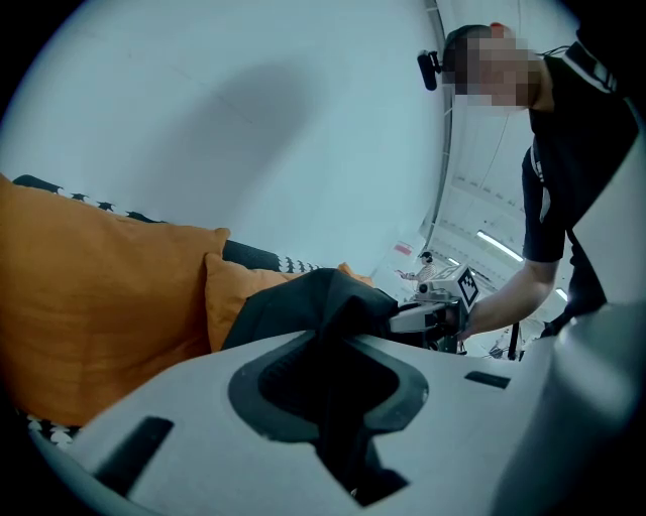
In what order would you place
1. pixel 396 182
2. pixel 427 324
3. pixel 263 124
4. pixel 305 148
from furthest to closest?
pixel 396 182 > pixel 305 148 > pixel 263 124 > pixel 427 324

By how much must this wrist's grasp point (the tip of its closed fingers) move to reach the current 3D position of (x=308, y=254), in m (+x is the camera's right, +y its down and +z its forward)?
(-0.073, -0.070, 0.572)

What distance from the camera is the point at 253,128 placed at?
28.4 cm

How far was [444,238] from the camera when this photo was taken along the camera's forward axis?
13.141 feet

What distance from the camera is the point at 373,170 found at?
0.722m

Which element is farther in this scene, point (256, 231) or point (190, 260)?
point (256, 231)

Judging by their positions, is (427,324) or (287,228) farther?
(287,228)

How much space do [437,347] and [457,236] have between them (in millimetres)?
4520

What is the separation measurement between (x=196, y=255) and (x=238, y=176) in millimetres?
237

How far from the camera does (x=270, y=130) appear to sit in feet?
1.028

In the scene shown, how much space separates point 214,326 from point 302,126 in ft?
1.748

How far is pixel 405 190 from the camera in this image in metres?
1.184

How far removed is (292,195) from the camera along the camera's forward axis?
472mm

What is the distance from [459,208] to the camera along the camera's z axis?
2475 mm

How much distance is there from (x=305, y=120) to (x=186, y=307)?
538mm

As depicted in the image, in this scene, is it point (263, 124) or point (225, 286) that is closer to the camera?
point (225, 286)

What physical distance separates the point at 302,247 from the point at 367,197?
0.486 metres

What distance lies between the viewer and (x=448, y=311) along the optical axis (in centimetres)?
19.6

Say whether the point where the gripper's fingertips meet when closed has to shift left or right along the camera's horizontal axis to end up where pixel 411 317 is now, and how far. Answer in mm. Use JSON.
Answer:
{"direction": "right", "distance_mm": 115}

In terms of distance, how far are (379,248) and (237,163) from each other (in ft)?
4.150

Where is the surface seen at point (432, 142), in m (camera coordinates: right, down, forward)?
(1.129, -1.194, 1.138)

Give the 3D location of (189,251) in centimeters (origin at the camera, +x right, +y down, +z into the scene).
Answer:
(-21.2, -1.1, 19.7)

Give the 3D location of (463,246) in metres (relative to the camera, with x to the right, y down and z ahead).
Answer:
(4.090, -0.342, 3.485)

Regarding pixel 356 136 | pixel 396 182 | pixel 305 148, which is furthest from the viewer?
pixel 396 182

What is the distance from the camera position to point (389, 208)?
3.575 feet

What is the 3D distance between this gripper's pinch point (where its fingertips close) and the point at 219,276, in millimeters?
201

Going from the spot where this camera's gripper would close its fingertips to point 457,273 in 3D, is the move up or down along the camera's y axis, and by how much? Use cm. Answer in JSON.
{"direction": "up", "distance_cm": 2.8}
